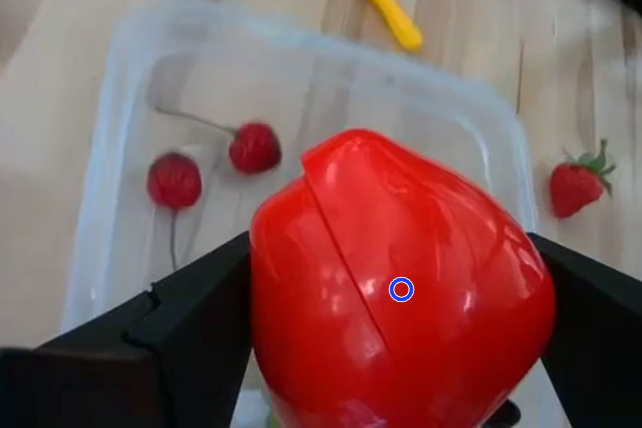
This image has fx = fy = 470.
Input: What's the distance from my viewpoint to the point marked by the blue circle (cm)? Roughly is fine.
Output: 8 cm
